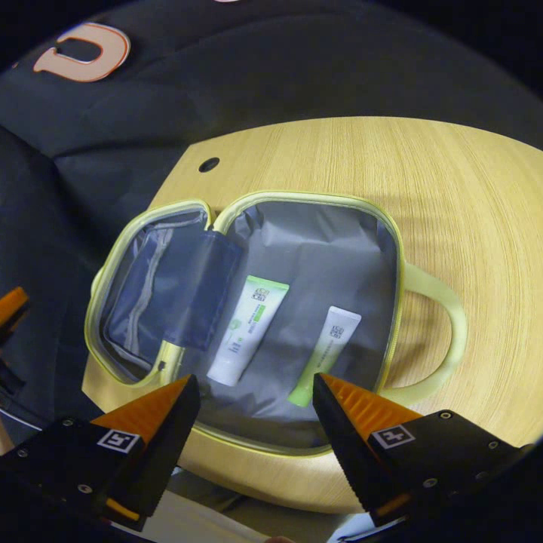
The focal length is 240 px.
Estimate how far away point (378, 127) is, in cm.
34.4
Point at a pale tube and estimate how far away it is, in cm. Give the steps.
Position in the image: (262, 292)
Edges: (228, 323), (262, 337)
Span in pixels = √((262 − 228)² + (337 − 323)²) = 37 px
Actual span ≈ 4.2 cm
Distance from the camera = focal length × actual span ÷ span in pixels = 240 × 4.2 ÷ 37 = 27.2 cm
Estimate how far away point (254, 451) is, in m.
0.175
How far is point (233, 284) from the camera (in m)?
0.324
